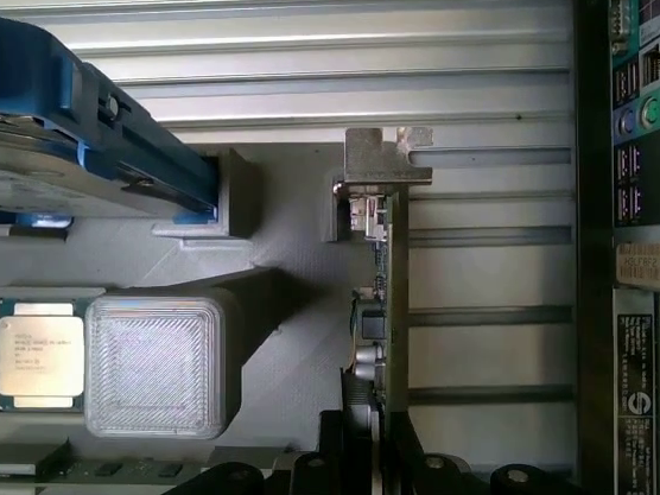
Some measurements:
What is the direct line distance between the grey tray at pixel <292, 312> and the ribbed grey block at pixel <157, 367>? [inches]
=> 5.6 inches
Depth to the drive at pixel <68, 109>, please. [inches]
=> 3.3 inches
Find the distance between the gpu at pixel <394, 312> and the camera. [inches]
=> 5.1 inches
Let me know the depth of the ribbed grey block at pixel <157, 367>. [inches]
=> 3.5 inches
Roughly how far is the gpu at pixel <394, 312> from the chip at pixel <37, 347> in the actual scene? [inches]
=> 7.1 inches
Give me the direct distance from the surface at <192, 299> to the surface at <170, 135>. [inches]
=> 2.9 inches
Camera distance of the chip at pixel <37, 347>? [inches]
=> 8.5 inches
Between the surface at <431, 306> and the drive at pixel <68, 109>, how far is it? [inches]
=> 7.4 inches
